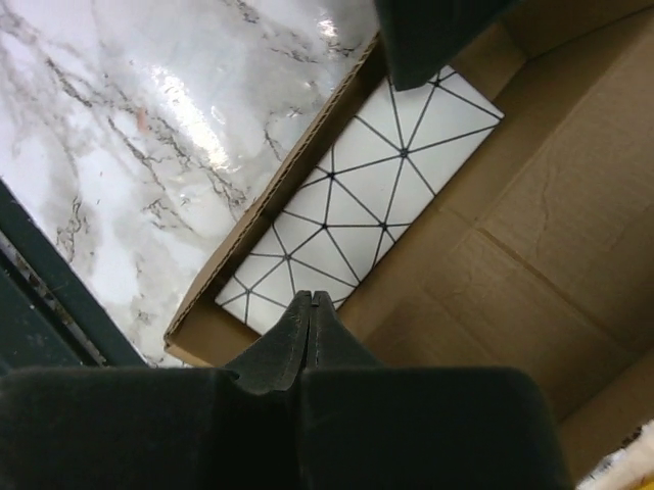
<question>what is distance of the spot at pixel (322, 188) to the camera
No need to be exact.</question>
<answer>19 cm.</answer>
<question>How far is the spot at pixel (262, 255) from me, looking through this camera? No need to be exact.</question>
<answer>20 cm.</answer>
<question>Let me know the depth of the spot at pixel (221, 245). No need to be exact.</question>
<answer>23 cm.</answer>
